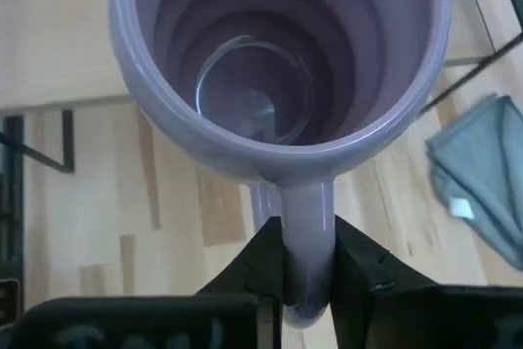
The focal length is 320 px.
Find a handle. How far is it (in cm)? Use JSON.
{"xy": [308, 215], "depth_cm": 8.3}
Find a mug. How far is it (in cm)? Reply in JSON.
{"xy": [336, 78], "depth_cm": 14.4}
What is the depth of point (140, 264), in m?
0.339
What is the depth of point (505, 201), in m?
0.371
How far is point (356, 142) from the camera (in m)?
0.080
